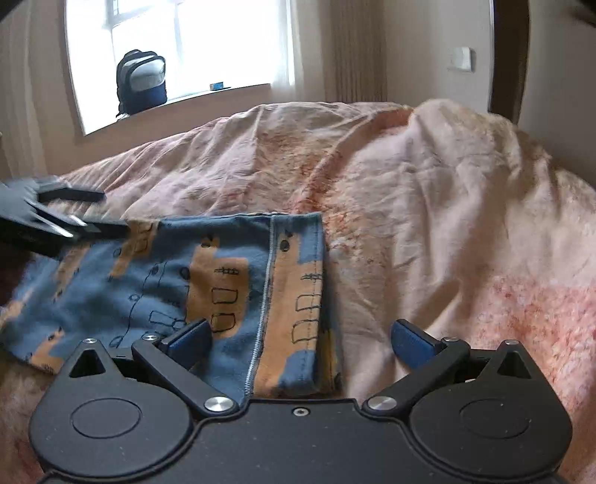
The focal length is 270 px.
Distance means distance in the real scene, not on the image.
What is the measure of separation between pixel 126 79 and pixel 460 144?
1.822 metres

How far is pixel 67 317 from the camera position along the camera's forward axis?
15.5 centimetres

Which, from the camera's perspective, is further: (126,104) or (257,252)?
(126,104)

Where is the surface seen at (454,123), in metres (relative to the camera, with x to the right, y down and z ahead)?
(0.223, -0.198, 0.337)

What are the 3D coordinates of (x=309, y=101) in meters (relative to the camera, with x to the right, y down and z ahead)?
(0.032, -0.841, 1.336)

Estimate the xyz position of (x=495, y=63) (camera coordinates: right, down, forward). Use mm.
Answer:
(433, -438, 399)

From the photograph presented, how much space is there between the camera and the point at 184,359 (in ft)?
0.322

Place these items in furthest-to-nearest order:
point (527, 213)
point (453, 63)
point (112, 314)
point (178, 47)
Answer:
point (178, 47)
point (453, 63)
point (527, 213)
point (112, 314)

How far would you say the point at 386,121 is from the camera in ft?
1.294

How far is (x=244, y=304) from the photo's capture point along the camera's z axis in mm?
153

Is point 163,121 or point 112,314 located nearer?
point 112,314

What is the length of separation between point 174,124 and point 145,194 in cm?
140.0

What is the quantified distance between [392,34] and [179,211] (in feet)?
4.878

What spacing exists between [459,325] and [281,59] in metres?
1.580

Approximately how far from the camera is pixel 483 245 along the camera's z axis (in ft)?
0.624

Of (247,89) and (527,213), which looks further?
(247,89)

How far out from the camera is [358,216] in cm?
21.4

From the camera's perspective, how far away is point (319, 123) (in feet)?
1.284

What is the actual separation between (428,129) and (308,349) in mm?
359

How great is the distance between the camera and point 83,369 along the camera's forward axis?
6.2cm

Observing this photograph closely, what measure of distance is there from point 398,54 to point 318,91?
1.565 feet

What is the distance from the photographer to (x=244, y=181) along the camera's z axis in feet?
0.869

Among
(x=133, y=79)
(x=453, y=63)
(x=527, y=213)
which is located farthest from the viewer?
(x=133, y=79)
